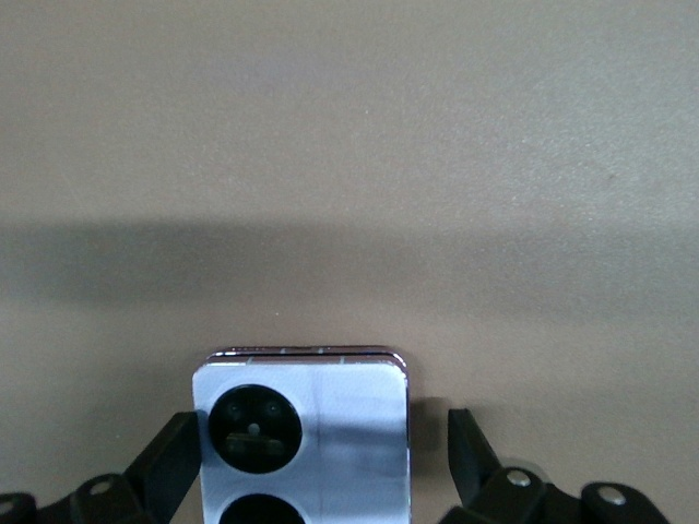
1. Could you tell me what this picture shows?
A pale, shiny smartphone with large round black camera lenses sits between two black gripper fingers against a plain beige-grey surface.
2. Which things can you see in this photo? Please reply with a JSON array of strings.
["pale smartphone", "left black gripper finger", "right black gripper finger", "beige-grey surface"]
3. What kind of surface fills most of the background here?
A plain, smooth beige-grey surface
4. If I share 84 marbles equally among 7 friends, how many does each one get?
Each friend gets 12 marbles.
